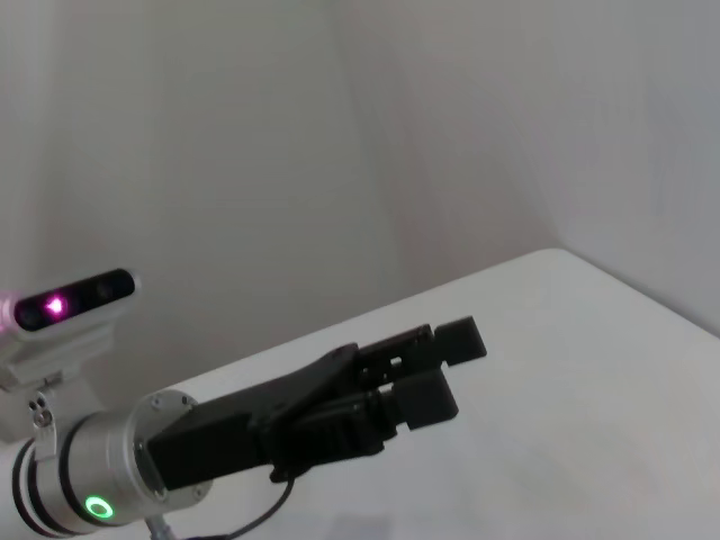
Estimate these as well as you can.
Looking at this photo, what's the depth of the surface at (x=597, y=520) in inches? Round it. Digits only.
17
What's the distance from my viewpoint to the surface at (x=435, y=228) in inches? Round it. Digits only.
37
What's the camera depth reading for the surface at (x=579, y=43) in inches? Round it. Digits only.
23
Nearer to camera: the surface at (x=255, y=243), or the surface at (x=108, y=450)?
surface at (x=108, y=450)
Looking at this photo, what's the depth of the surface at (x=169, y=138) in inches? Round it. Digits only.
35
